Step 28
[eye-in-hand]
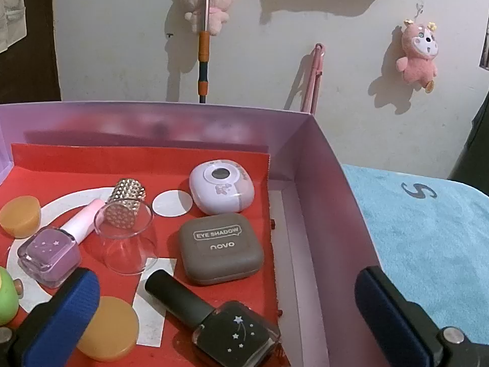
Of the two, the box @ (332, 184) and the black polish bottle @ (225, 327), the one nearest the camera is the black polish bottle.
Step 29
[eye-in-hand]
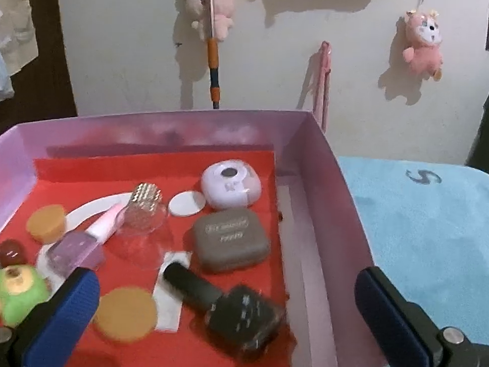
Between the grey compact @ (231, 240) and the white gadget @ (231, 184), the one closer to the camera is the grey compact.
